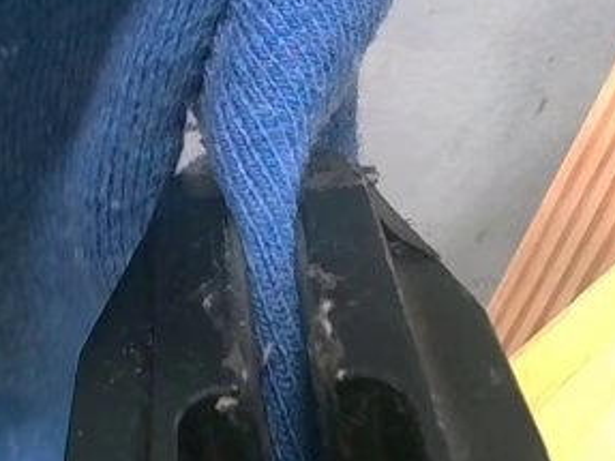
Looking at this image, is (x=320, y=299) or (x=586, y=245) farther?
(x=586, y=245)

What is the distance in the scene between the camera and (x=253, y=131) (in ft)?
0.245

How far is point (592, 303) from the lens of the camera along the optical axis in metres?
0.346

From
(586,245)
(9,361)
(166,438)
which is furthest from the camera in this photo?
(586,245)

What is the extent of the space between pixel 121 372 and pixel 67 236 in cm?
2.5

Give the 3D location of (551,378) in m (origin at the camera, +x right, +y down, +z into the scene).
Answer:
(0.083, 0.050, 0.307)

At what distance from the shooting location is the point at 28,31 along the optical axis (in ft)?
0.236

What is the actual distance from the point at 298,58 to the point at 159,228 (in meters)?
0.020

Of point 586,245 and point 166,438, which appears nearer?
point 166,438

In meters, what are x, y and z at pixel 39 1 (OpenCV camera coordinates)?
(-0.023, -0.020, 0.070)

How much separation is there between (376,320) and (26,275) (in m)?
0.045

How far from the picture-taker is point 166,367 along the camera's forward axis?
0.214ft

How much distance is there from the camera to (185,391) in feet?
0.209

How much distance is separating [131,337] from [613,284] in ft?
1.046

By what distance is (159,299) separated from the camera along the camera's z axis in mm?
71

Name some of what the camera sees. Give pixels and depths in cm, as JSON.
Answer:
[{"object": "blue sock", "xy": [52, 52], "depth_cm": 7.5}]

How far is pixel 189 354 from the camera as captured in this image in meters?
0.066

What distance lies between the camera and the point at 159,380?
65 millimetres
